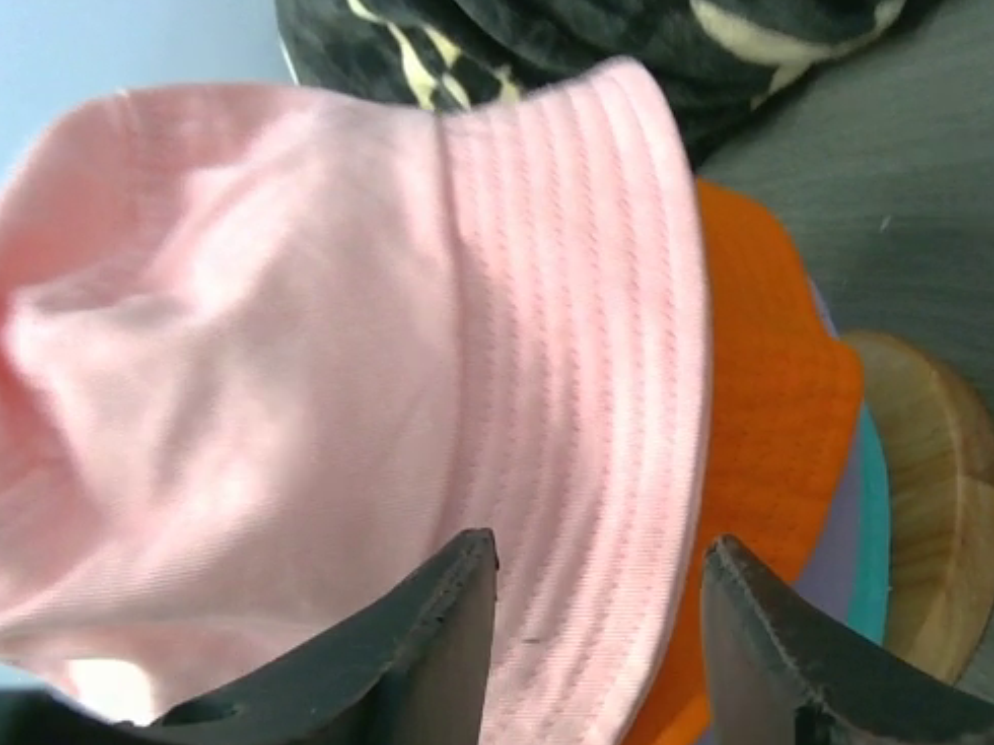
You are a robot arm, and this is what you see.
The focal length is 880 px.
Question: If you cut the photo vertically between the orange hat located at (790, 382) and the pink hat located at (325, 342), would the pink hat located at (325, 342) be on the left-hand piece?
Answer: yes

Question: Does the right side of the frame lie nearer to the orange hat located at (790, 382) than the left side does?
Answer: yes

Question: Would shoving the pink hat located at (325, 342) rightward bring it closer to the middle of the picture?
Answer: yes

